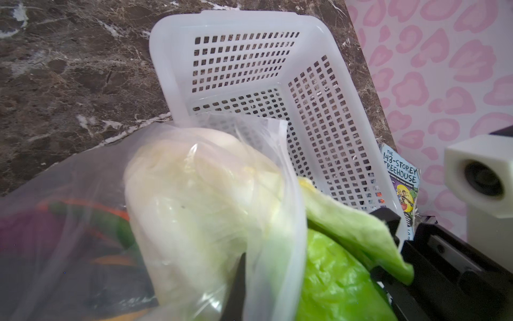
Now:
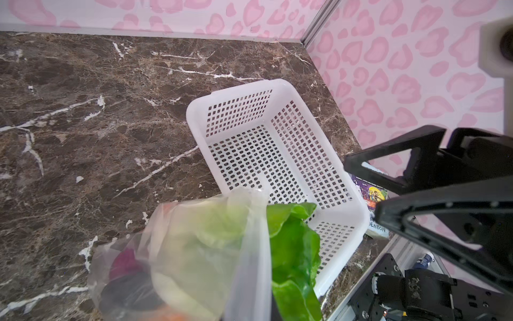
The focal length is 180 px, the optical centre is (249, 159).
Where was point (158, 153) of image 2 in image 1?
[117, 112]
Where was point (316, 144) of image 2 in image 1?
[350, 124]
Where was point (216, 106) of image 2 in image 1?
[208, 39]
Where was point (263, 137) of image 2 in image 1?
[274, 106]
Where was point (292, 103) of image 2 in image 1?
[324, 59]
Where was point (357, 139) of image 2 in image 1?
[388, 122]
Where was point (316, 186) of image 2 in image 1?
[337, 181]
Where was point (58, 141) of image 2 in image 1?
out of view
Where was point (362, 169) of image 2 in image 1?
moved
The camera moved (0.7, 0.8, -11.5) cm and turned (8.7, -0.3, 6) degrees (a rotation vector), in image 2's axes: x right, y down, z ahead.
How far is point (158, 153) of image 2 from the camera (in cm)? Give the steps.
Same point in image 1: (117, 112)
Lens distortion: small
Corrected for the turn = (117, 112) rotated by (-8.7, 0.3, -6) degrees = (119, 154)
Disparity in x = 119 - 158 = -39 px
Pixels from centre = 119 - 249 = -130 px
Depth = (focal length * move right - pixels from centre * move ahead) / disparity = (180 * 0.7 - (-130) * (-11.5)) / (-39) = (126 - 1495) / (-39) = -1369 / (-39) = 35.1 cm
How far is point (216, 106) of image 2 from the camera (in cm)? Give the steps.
Same point in image 1: (208, 39)
Lens distortion: small, but non-square pixels can throw off triangulation
Estimated depth: about 33.2 cm
